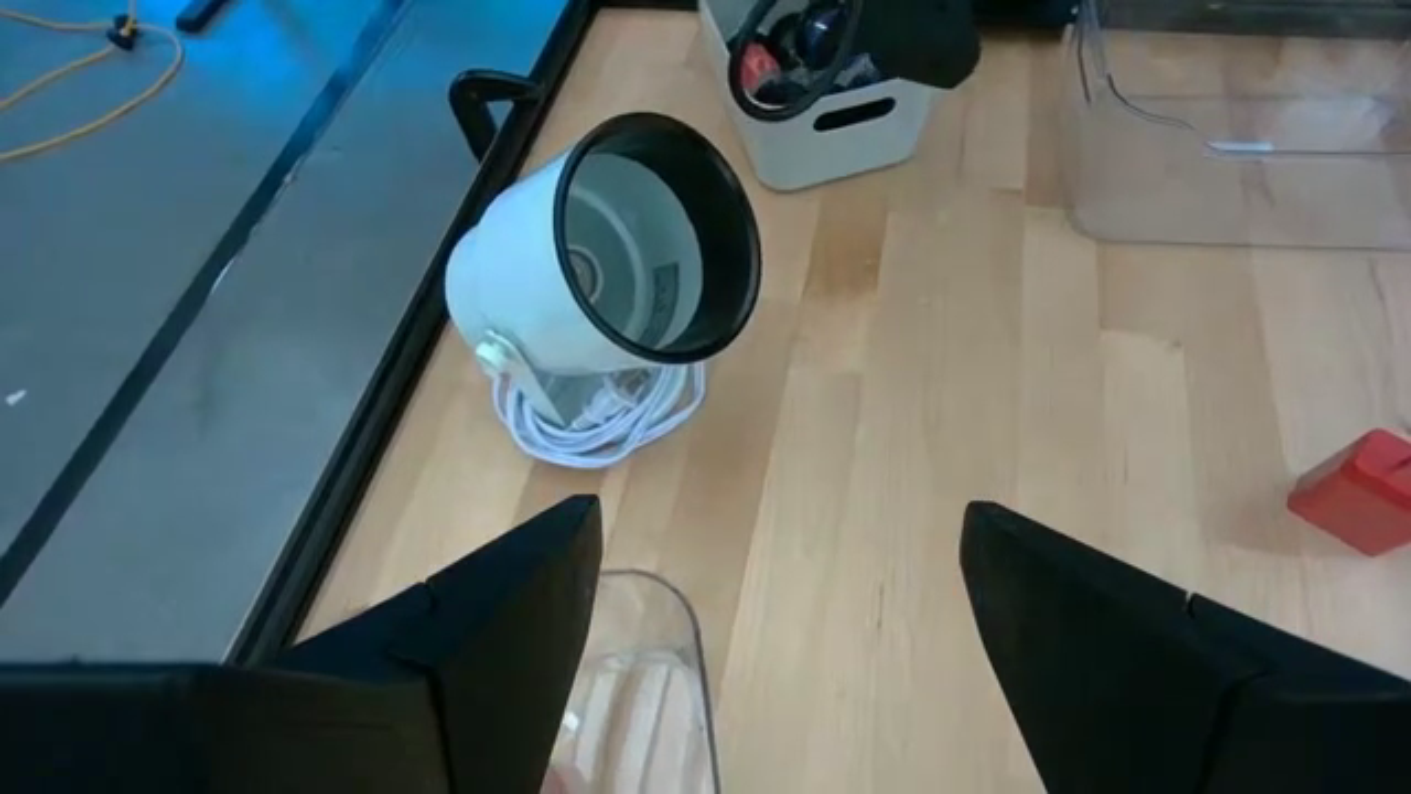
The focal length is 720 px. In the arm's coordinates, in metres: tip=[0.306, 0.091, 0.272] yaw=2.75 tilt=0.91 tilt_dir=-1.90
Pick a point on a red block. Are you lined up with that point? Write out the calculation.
Red block: at (1350, 497)
Going straight down, the gripper lands at: (787, 750)
Offset right in the picture ≈ 0.281 m
Offset up in the picture ≈ 0.103 m
Picture right, in the arm's axes = (cos(yaw), sin(yaw)) = (cos(2.75), sin(2.75)) = (-0.924, 0.382)
Picture up, in the arm's axes = (-sin(yaw), cos(yaw)) = (-0.382, -0.924)
Move = offset right × picture right + offset up × picture up = 0.281 × (-0.924, 0.382) + 0.103 × (-0.382, -0.924) = (-0.299, 0.012) m
Target = tip + move = (0.306, 0.091) + (-0.299, 0.012) = (0.007, 0.103) m
Distance to move = √((-0.299)² + 0.012²) = 0.299 m
Lined up (within 0.02 m)? 0.299 ≥ 0.02, so no
